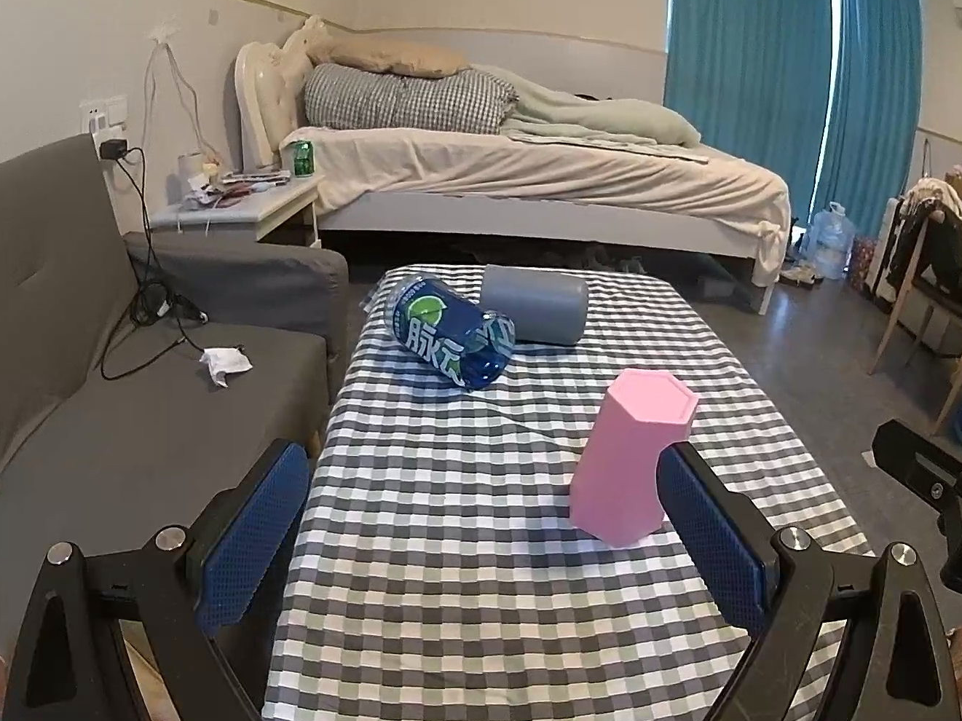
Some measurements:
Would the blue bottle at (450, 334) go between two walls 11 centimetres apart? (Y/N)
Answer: Y
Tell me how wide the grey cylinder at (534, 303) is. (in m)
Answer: It's about 0.070 metres across.
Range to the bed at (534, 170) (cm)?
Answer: 145.9 centimetres or so.
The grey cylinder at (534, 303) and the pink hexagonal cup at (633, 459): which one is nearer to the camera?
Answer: It looks like the pink hexagonal cup is nearer.
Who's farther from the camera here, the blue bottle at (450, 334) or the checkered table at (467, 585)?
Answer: The farther one is the blue bottle.
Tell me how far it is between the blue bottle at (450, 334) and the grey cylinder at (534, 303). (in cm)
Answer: Roughly 10.4 centimetres.
